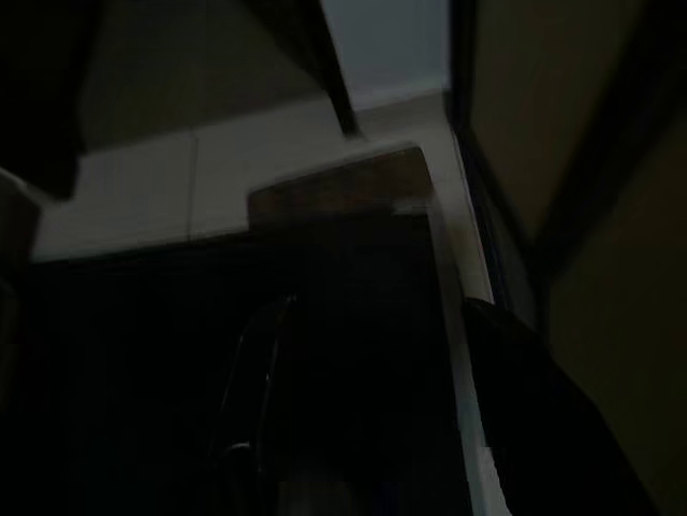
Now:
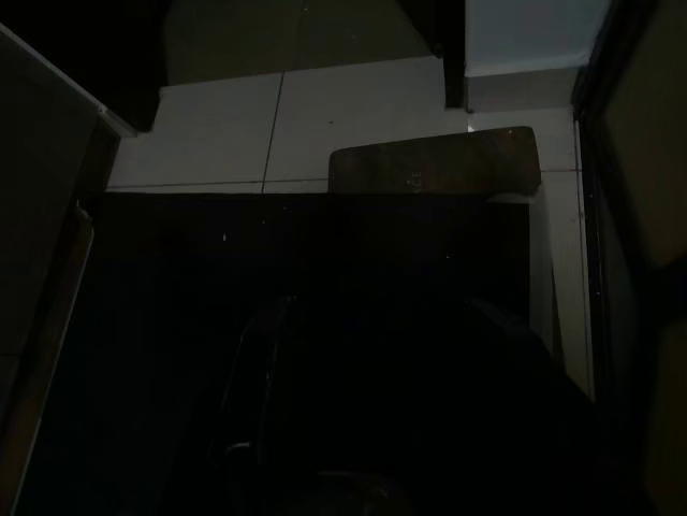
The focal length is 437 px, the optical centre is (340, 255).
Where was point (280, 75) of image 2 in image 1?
[190, 133]
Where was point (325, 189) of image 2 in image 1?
[246, 228]
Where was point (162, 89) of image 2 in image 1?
[80, 158]
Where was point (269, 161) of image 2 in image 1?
[192, 210]
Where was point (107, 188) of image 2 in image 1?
[34, 259]
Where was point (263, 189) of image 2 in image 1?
[189, 236]
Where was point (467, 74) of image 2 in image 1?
[354, 109]
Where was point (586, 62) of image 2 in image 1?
[447, 86]
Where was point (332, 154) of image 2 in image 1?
[249, 195]
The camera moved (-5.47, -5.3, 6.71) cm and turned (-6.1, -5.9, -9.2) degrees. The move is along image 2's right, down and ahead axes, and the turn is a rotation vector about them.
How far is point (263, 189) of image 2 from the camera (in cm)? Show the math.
Match in image 1: (189, 236)
Lens distortion: small
Corrected for the turn = (189, 236) rotated by (6.1, 5.9, 9.2) degrees = (245, 170)
Disparity in y = 170 - 189 = -19 px
Pixels from centre = 170 - 255 = -85 px
Depth = (focal length * move down - pixels from centre * move ahead) / disparity = (437 * (-5.3) - (-85) * 6.71) / (-19) = (-2316.1 - (-570.35)) / (-19) = -1745.75 / (-19) = 91.9 cm
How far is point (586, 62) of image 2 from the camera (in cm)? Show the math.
Match in image 1: (447, 86)
Lens distortion: small
Corrected for the turn = (447, 86) rotated by (6.1, 5.9, 9.2) degrees = (535, 48)
Disparity in x = 535 - 586 = -51 px
Pixels from centre = 535 - 340 = 195 px
Depth = (focal length * move right - pixels from centre * move ahead) / disparity = (437 * (-5.47) - 195 * 6.71) / (-51) = (-2390.39 - 1308.45) / (-51) = -3698.84 / (-51) = 72.5 cm
